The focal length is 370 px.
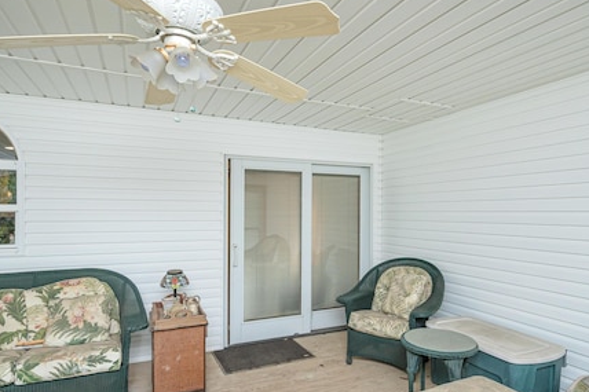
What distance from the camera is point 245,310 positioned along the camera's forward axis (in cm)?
459

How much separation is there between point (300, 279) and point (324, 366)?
51.1 inches

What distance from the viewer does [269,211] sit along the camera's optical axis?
4.74m

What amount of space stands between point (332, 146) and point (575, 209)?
114 inches

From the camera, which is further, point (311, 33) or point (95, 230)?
point (95, 230)

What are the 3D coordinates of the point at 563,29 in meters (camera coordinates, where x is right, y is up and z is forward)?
(1.62, 0.99, 2.20)

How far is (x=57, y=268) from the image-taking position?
3.81 metres

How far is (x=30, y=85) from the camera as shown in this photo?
3518 mm

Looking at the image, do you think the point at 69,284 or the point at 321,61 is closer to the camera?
the point at 321,61

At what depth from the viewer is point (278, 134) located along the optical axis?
4.71m

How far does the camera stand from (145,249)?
4.14 meters

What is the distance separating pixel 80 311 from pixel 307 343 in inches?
98.8

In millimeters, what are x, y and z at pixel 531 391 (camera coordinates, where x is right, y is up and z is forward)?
(1770, -1455, 2508)

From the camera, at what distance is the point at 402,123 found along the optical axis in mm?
4495

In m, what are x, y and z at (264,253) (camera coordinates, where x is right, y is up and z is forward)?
(-0.36, -0.76, 4.72)

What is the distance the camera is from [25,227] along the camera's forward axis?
374 centimetres

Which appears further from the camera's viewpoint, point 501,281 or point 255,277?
point 255,277

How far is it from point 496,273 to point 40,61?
4.21 m

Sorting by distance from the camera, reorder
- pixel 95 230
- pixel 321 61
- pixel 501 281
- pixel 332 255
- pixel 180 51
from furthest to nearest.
pixel 332 255 → pixel 95 230 → pixel 501 281 → pixel 321 61 → pixel 180 51

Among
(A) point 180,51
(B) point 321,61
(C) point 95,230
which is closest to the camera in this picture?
(A) point 180,51

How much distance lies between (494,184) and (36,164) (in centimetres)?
447

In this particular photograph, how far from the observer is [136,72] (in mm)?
3100

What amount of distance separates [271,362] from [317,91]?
112 inches
